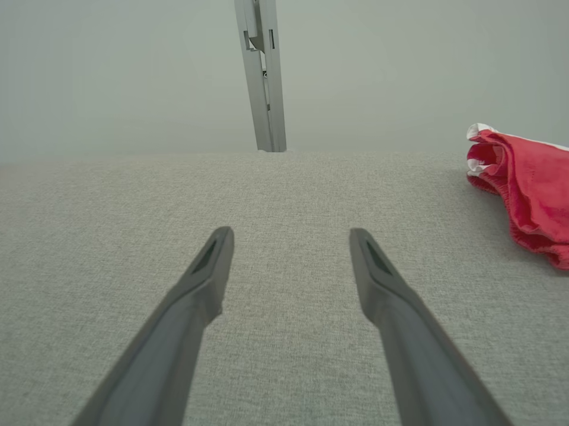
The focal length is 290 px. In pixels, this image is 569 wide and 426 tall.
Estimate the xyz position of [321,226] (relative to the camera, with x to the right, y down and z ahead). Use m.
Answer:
(0.033, 0.013, 0.264)

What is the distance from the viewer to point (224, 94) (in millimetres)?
672

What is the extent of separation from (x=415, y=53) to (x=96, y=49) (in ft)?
2.270

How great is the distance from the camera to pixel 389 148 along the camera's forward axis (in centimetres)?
70.0

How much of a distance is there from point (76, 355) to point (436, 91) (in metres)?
0.718

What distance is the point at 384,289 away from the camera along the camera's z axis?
0.261 feet

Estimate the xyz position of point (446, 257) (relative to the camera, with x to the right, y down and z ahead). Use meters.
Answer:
(0.125, 0.035, 0.226)

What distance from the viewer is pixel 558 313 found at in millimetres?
183

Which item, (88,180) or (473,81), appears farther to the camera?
(473,81)

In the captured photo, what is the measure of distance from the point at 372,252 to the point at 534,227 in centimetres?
18.0

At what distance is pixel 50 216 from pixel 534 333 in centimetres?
44.2

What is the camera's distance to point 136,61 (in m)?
0.648

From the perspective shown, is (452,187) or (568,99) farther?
(568,99)

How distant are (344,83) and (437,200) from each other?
1.419 ft

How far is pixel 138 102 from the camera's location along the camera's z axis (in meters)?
0.704

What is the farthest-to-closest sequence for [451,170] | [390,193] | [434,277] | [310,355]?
[451,170], [390,193], [434,277], [310,355]

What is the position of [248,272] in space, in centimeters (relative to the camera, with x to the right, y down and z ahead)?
(-2.8, 4.6, 22.6)

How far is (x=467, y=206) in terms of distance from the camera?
0.277 meters

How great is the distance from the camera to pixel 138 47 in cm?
63.1

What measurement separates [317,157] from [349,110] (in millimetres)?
316

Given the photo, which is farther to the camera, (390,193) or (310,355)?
(390,193)

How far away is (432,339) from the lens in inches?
2.59

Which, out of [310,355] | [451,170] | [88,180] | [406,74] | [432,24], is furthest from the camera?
[406,74]
